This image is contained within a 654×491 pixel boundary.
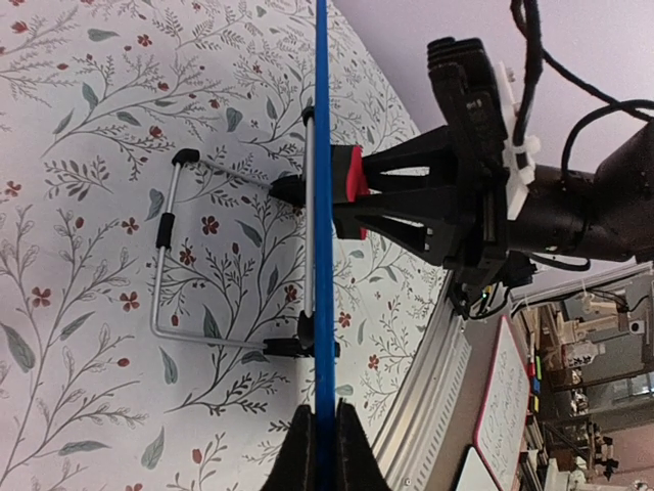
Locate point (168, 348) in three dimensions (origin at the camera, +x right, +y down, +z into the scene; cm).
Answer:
(-10.9, 7.5, 21.9)

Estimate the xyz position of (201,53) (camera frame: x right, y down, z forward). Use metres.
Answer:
(-0.130, -0.200, 0.321)

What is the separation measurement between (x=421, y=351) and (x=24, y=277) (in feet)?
1.443

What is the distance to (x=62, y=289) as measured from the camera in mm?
178

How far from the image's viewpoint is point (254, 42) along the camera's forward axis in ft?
1.281

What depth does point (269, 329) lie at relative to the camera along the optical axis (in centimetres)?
28.6

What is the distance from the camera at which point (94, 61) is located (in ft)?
0.749

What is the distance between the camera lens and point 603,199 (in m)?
0.147

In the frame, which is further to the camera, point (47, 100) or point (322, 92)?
point (47, 100)

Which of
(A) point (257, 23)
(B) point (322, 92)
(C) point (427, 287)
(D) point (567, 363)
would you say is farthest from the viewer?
(D) point (567, 363)

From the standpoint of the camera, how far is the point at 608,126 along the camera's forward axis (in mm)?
517

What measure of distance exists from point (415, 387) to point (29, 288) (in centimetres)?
41.6

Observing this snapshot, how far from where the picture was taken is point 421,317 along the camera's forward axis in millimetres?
462

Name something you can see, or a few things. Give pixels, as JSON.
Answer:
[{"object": "wire stand", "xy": [164, 256]}]

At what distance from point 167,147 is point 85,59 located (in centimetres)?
11.4

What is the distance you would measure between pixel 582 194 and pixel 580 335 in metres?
1.358

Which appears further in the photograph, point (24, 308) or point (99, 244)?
point (99, 244)

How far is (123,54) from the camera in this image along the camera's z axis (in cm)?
25.1
